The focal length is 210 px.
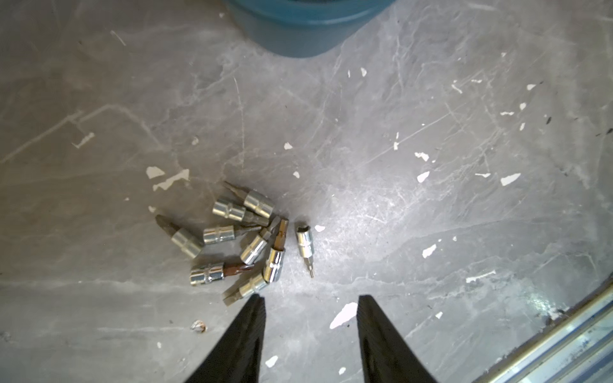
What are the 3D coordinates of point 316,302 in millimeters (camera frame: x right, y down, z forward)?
(6, 81, 158)

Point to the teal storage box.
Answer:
[298, 30]

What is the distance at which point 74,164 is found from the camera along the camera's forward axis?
12.5 centimetres

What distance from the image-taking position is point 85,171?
0.413ft

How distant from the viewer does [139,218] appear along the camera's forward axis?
0.440 ft

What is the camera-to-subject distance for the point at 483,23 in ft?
0.464

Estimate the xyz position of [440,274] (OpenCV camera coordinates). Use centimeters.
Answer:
(10.3, 6.5, 16.8)

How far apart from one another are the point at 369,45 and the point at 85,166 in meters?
0.184

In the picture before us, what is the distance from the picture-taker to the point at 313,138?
13.9 centimetres

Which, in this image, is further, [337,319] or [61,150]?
[337,319]

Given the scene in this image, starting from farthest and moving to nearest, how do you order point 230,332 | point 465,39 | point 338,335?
point 338,335 > point 465,39 > point 230,332

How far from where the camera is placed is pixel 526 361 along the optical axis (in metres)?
0.192

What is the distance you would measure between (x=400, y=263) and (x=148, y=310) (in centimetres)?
18.0

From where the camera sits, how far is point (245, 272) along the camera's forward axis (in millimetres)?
145

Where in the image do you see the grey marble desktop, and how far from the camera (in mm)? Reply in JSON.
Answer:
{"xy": [430, 199], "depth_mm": 157}

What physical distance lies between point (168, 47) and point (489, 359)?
330 millimetres

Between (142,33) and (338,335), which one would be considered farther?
(338,335)

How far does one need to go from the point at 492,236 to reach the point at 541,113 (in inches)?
3.62

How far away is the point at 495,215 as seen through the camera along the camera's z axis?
166mm
